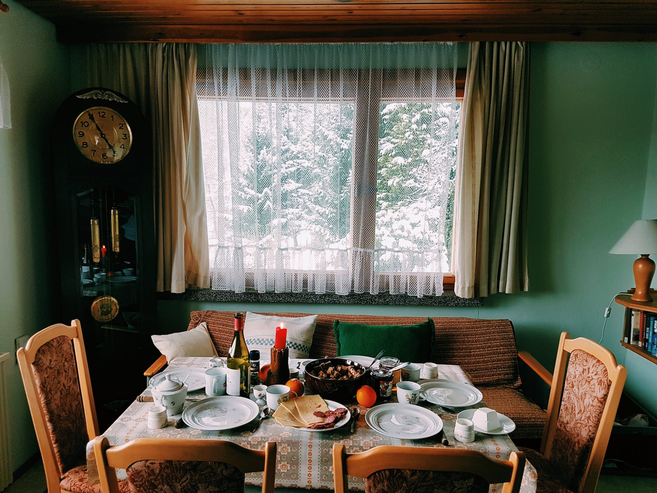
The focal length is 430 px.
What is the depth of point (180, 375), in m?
1.786
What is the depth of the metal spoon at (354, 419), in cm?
147.9
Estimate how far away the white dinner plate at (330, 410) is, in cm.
146.0
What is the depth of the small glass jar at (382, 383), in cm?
164.4
